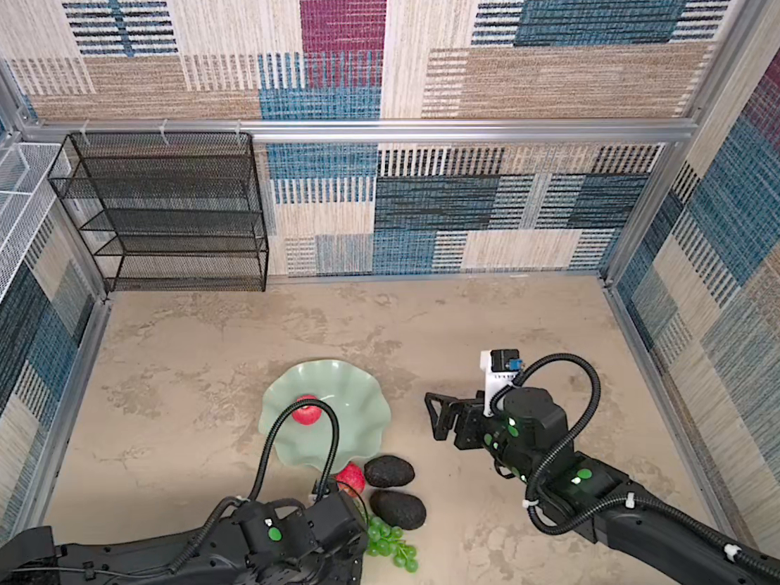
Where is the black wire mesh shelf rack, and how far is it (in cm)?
(165, 210), 112.7 cm
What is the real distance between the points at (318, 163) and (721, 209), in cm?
71.8
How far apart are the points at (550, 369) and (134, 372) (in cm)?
79.5
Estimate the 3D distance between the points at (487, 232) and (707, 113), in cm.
43.7
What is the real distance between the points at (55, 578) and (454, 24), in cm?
90.1
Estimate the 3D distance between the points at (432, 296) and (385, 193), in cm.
25.9
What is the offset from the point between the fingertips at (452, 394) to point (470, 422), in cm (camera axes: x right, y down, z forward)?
0.3, 2.5, -10.4
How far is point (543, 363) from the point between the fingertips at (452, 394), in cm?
17.3
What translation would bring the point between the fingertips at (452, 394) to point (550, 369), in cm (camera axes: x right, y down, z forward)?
9.9, -4.8, -13.4
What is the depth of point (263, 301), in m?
1.194
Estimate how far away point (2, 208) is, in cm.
87.4
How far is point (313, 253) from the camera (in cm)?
122.4
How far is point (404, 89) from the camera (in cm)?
92.9
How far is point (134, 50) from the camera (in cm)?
86.1
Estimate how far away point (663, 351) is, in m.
1.092
